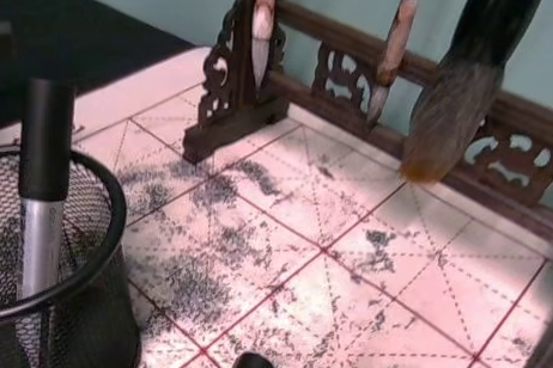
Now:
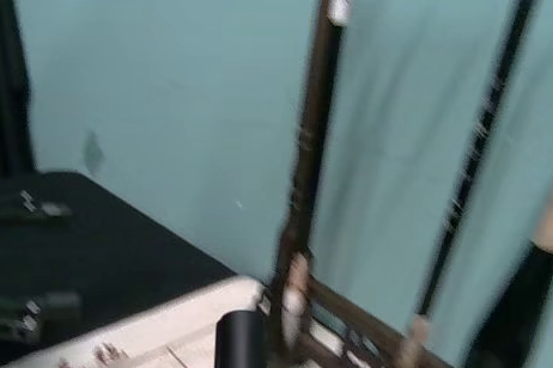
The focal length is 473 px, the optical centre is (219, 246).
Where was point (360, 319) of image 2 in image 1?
[337, 31]
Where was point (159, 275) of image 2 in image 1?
[108, 51]
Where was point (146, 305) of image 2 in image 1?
[98, 80]
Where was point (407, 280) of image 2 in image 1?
[384, 10]
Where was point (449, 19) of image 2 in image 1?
out of view
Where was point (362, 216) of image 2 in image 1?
out of view
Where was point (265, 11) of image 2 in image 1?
out of view
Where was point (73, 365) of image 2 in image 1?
hidden
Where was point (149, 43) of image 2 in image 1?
out of view
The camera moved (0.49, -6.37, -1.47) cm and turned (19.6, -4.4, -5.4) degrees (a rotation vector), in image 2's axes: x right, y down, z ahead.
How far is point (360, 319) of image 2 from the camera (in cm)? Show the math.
Match in image 1: (337, 31)
Lens distortion: small
Corrected for the turn = (337, 31) rotated by (-19.6, 4.4, 5.4) degrees = (376, 216)
Disparity in y = 216 − 319 = -103 px
Pixels from centre = 216 − 246 = -30 px
Depth = (focal length × move down − pixels from centre × move ahead) ÷ disparity = (473 × (-6.37) − (-30) × (-1.47)) ÷ (-103) = (-3013.01 − 44.1) ÷ (-103) = -3057.11 ÷ (-103) = 29.7 cm
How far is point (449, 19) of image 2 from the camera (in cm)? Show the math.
Match in image 1: out of view, so can't triangulate
Estimated depth ≈ 30.2 cm
